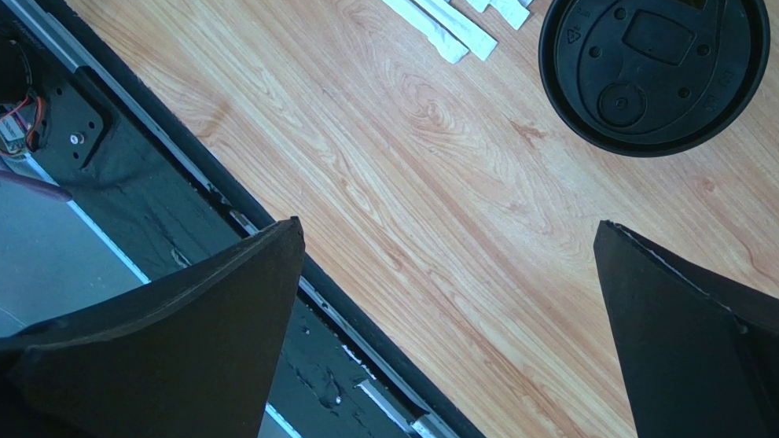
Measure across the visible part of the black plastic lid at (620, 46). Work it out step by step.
Physical span ≈ 8.7 cm
Edge pixels: (539, 46), (769, 46)
Span in the image = 769 − 539 = 230 px
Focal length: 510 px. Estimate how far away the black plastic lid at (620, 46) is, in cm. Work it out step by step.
Distance = focal length × physical span ÷ span in the image = 510 × 8.7 ÷ 230 = 19.3 cm
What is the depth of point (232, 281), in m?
0.103
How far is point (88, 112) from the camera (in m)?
0.430
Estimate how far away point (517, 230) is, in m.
0.350
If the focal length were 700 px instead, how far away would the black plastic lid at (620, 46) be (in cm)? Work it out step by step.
Distance = focal length × physical span ÷ span in the image = 700 × 8.7 ÷ 230 = 26.5 cm
